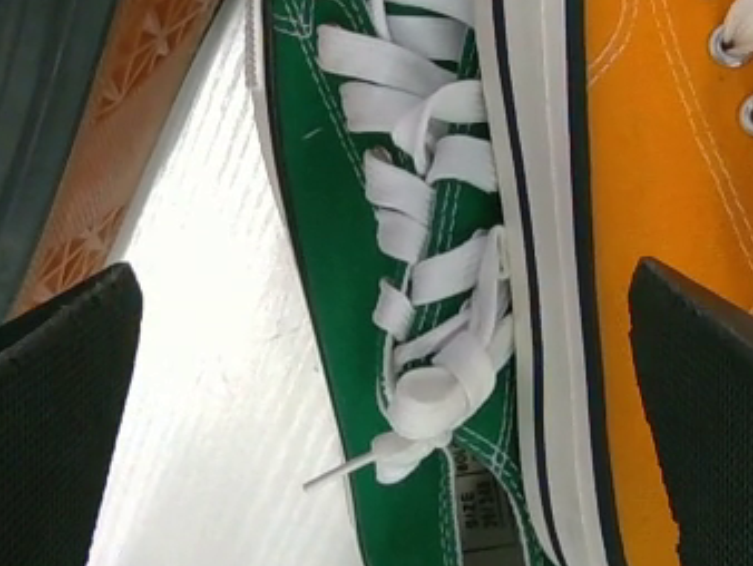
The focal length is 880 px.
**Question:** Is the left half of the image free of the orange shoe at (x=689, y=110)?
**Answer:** Yes

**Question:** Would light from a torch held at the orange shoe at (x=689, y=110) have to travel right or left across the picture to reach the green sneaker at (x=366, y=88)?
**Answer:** Left

